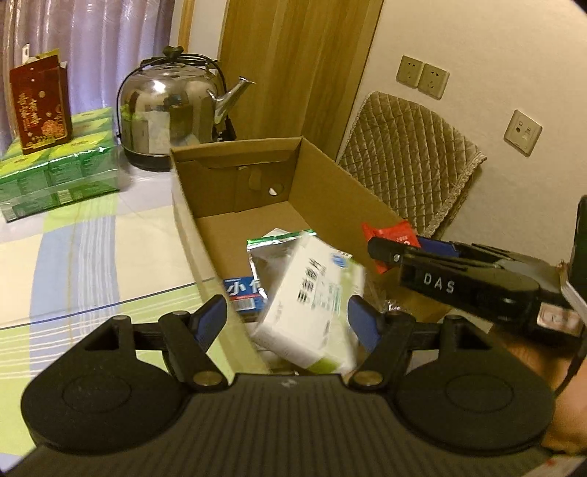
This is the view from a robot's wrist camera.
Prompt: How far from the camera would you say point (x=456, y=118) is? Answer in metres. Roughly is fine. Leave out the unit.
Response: 0.50

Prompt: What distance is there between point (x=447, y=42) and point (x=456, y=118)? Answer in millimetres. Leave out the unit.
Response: 199

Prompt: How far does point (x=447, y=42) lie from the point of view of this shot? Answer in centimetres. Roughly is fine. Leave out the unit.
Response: 44

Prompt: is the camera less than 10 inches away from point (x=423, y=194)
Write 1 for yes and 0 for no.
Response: 0

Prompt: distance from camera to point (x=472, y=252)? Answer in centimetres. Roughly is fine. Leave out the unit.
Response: 18

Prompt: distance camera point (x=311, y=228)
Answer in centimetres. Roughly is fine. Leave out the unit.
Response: 40

